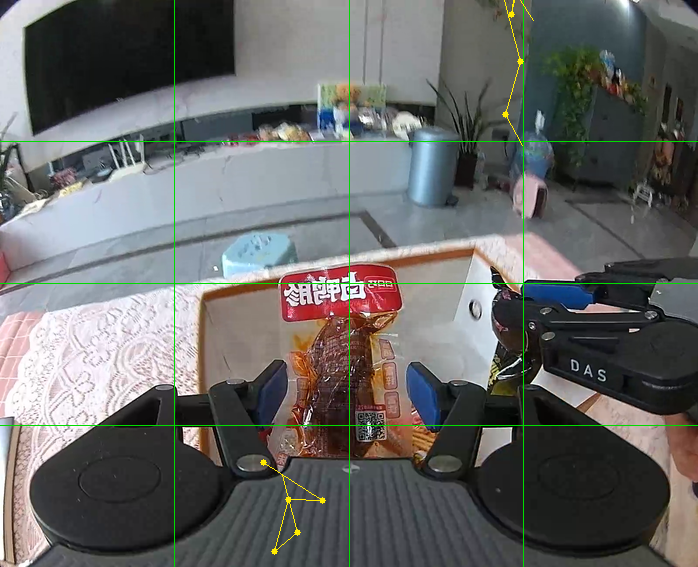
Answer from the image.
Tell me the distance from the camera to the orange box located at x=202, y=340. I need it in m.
0.23 meters.
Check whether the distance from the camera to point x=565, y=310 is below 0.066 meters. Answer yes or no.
No.
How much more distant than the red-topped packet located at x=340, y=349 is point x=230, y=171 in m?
1.23 meters.
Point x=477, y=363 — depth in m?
0.35 meters.
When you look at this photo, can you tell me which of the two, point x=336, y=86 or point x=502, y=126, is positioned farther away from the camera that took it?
Point x=502, y=126.
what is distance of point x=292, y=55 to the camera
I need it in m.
1.31 meters.
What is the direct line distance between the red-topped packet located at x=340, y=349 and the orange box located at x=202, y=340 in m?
0.13 meters.
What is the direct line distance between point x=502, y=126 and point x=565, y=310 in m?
2.39 meters.
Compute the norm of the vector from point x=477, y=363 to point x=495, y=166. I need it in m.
2.25 meters.
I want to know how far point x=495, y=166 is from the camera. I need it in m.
2.13 meters.
